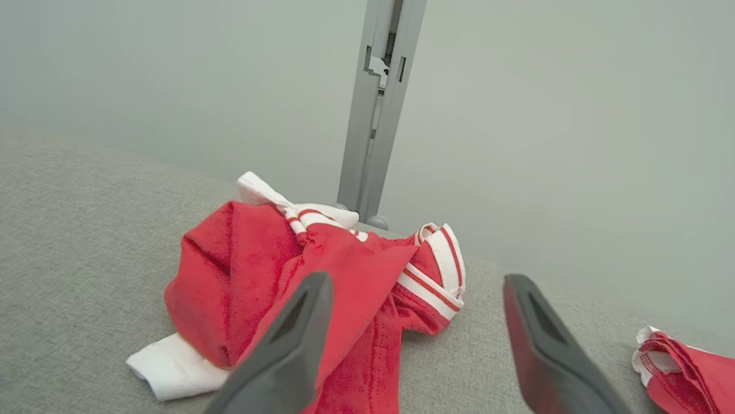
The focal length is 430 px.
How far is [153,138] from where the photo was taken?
0.822 m

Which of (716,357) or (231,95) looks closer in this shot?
(716,357)

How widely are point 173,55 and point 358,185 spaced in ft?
1.198

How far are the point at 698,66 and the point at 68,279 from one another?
2.431 ft

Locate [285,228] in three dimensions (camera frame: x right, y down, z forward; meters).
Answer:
(-0.051, 0.014, 0.277)

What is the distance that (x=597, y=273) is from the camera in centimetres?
70.6

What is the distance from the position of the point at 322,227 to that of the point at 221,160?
23.04 inches

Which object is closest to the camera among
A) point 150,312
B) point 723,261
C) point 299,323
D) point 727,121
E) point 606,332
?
point 299,323

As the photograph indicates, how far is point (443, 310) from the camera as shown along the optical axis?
289 mm

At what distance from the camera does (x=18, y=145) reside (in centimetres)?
46.4

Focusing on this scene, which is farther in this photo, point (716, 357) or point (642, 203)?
point (642, 203)

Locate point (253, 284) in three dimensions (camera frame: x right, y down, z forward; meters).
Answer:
(-0.062, 0.043, 0.239)

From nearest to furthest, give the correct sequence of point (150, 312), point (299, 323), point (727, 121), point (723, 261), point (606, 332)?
point (299, 323), point (150, 312), point (606, 332), point (727, 121), point (723, 261)

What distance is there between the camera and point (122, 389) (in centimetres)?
22.3

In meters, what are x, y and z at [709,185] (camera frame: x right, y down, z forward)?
(0.514, -0.035, 0.613)

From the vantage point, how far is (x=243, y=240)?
25.7cm

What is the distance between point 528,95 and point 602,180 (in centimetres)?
17.6

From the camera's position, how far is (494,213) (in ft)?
2.348

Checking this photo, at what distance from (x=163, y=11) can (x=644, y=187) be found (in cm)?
79.9

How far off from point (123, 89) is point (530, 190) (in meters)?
0.715

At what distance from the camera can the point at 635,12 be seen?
56.7 centimetres

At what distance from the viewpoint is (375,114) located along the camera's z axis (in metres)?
0.710
